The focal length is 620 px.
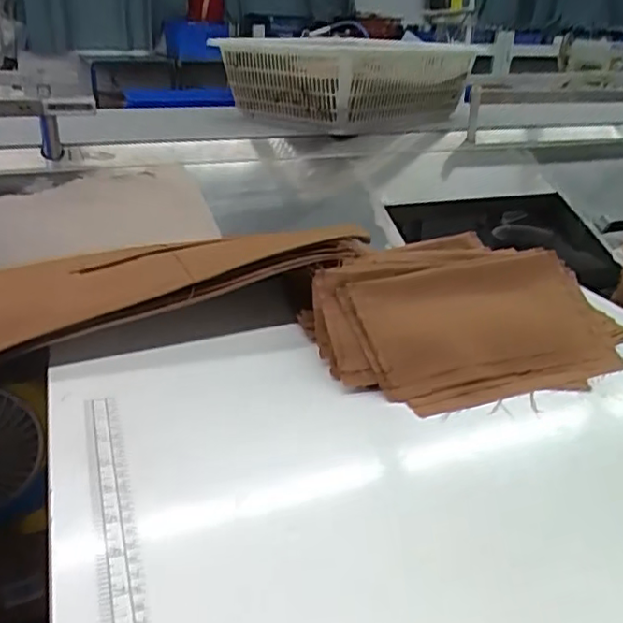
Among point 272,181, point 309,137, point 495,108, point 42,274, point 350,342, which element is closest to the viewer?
point 350,342

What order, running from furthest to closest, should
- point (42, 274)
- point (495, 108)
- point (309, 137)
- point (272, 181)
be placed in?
point (495, 108) > point (309, 137) > point (272, 181) > point (42, 274)

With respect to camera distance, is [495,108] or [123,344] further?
[495,108]

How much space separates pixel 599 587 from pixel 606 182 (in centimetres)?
91.8

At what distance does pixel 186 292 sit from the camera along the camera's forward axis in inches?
20.54

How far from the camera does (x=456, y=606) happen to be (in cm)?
55.5

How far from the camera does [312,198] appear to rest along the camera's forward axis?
0.990 metres

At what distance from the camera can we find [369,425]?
1.583 ft

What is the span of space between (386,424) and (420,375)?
0.150 feet

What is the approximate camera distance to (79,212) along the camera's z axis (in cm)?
86.8

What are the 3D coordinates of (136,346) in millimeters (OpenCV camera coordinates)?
(-145, 29, 513)

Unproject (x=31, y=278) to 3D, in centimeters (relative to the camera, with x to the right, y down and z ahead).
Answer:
(-24.1, -2.9, 53.5)

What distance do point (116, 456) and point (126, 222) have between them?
0.548 meters

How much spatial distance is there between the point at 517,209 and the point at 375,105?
0.298 m

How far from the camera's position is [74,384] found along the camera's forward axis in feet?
1.536

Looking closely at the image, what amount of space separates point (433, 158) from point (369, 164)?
0.125 m

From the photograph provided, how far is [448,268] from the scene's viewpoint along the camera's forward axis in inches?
21.34

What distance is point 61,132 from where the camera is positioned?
0.865 meters

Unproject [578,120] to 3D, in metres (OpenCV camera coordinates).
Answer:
(0.549, -0.393, 1.278)

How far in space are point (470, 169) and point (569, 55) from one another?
1.607 m

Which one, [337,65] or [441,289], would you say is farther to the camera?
[337,65]

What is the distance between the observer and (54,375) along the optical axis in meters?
0.475

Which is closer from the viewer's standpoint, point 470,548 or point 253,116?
point 470,548
